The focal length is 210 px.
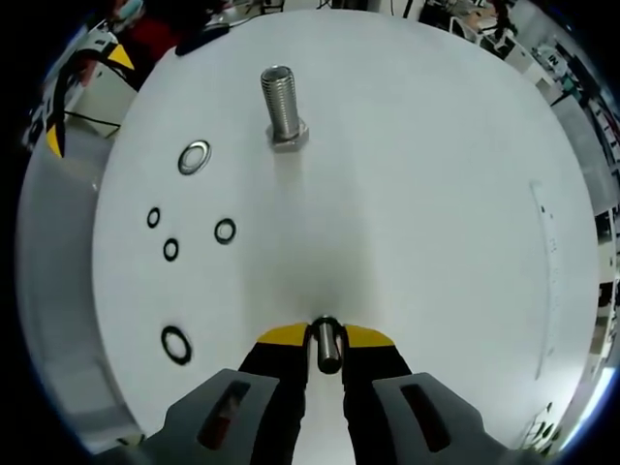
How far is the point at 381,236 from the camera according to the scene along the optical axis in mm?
138

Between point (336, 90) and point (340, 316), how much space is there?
199 millimetres

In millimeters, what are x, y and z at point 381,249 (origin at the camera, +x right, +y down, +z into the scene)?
(44, 8, 137)

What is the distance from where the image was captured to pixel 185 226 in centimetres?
14.0

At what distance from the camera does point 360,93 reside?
16.3 cm

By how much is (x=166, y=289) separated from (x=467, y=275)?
9.63 inches

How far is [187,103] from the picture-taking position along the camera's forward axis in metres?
0.166

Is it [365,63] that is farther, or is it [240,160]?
[365,63]

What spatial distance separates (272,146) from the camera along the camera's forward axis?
151mm

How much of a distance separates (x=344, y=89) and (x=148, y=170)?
21.5cm

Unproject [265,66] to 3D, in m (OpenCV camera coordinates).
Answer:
(-0.060, -0.200, 0.174)

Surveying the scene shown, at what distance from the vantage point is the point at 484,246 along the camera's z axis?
0.137 meters

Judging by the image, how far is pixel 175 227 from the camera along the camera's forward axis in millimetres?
140

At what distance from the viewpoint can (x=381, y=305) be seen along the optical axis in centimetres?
13.0

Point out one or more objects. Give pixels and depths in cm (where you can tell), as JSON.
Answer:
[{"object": "small bolt", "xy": [328, 341]}, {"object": "large bolt", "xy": [283, 106], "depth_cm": 10.7}]

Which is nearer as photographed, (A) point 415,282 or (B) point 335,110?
(A) point 415,282
